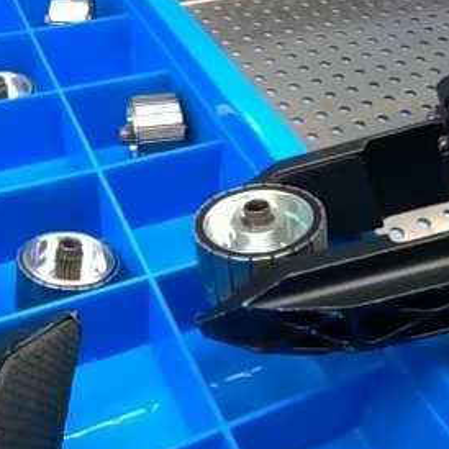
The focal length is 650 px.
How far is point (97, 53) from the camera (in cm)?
31.5
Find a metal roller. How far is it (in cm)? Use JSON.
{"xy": [258, 225], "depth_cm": 16.6}
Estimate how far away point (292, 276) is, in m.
0.148
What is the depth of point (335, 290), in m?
0.144
